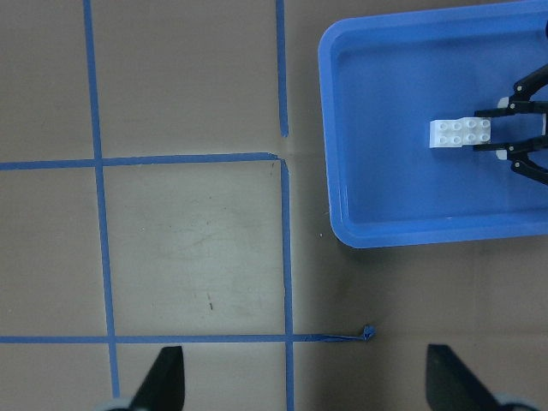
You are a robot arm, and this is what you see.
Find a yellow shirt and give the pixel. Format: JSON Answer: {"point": null}
